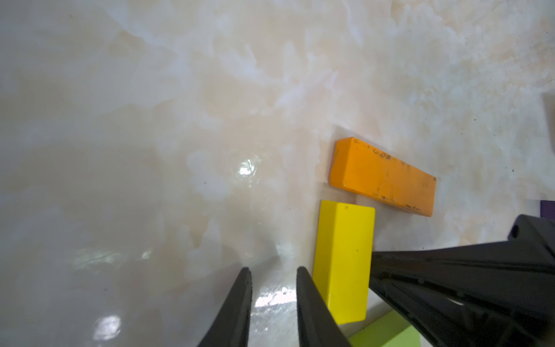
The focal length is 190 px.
- Report the horizontal and vertical correction that brings the gripper in line with the orange block. Answer in meters. A rough figure will do.
- Translate 0.06 metres right and 0.03 metres up.
- How far must you still advance to be level with the orange block? Answer in meters. A rough figure will do.
- Around 0.04 metres to go.
